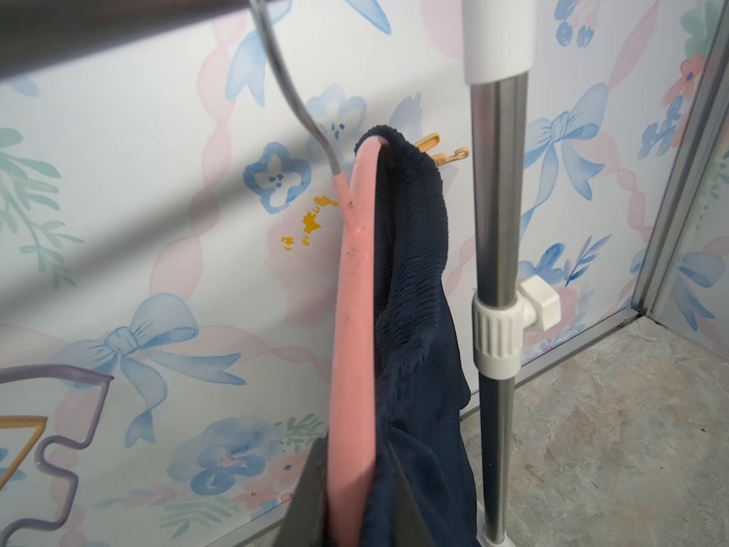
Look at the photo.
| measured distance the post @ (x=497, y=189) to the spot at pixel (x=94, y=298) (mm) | 354 |
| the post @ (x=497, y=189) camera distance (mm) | 127 |
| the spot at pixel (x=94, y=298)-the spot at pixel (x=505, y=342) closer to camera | spot at pixel (x=505, y=342) |
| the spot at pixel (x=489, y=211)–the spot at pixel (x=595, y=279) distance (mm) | 570 |
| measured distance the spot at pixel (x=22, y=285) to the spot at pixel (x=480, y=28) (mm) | 382 |
